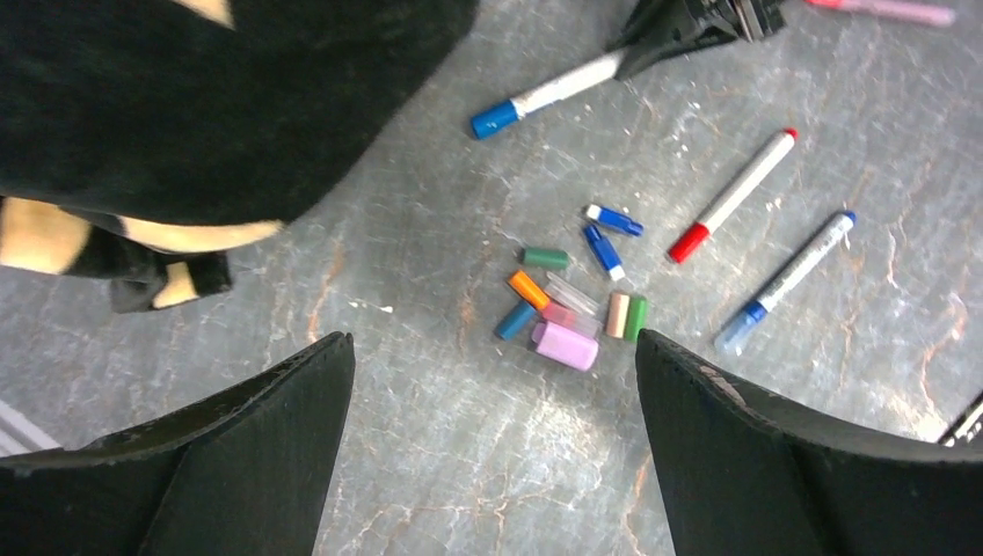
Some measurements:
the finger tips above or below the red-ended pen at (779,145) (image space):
Below.
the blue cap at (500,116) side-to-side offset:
0.004m right.
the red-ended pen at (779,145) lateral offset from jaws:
0.199m right.
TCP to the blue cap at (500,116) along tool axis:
0.224m.
